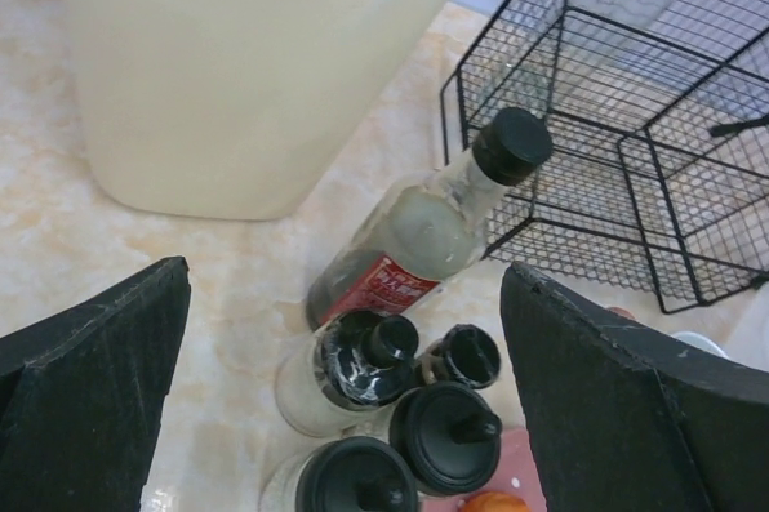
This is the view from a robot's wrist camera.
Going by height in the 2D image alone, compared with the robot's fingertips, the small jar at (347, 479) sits lower.
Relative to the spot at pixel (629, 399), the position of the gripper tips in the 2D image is higher.
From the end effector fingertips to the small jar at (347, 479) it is 18.2 centimeters.
